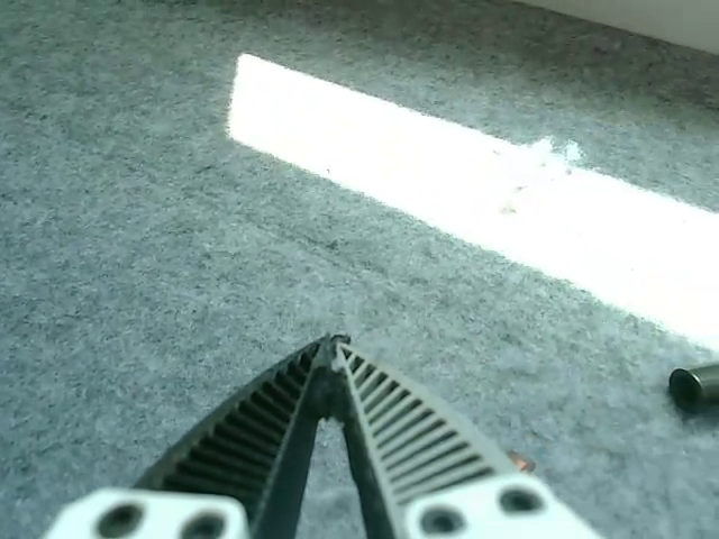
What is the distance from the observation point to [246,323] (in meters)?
0.224

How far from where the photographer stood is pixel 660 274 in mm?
247

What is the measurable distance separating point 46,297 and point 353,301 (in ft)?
0.456

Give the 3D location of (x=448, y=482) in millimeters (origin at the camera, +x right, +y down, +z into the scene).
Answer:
(14, 33, 78)

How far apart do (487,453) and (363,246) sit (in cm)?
17.5

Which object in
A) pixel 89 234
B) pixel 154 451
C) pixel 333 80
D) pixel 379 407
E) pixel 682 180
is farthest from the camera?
pixel 333 80

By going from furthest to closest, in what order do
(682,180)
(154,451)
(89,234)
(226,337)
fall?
(682,180) → (89,234) → (226,337) → (154,451)

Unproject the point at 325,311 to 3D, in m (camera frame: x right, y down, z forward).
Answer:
(-0.015, 0.019, 0.229)

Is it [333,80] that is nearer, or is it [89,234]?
[89,234]

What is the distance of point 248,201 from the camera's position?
269mm

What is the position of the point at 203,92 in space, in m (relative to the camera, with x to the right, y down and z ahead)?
(-0.099, -0.113, 0.325)

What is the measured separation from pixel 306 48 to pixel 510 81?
0.143 metres

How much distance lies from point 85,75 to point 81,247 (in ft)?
0.494

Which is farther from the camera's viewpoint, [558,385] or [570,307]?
[570,307]

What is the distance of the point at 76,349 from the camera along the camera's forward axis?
8.47 inches

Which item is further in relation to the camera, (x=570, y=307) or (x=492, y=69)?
(x=492, y=69)

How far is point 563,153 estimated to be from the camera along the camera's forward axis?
29.9 centimetres

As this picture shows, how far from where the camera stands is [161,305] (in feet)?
0.750

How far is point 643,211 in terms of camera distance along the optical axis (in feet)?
0.892

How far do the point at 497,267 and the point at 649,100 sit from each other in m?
0.187

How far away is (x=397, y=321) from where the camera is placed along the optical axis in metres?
0.226

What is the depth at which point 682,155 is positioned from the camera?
301mm

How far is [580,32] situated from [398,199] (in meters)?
0.231
